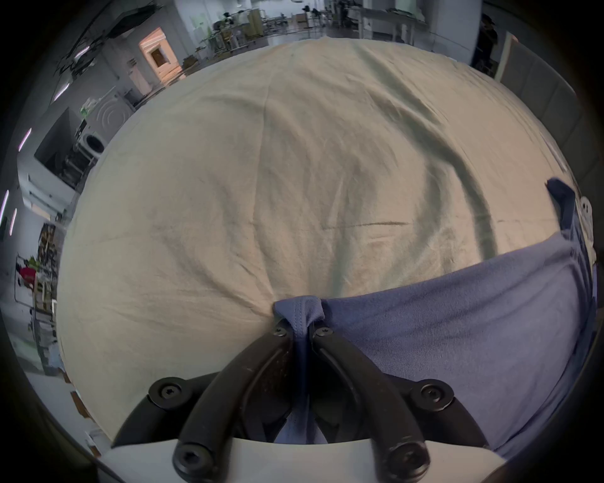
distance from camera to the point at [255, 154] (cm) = 14.5
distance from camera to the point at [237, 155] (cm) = 14.4
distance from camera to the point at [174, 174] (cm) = 14.3
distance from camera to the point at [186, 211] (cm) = 13.2
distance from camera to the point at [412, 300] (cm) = 11.8
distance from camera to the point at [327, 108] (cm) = 15.2
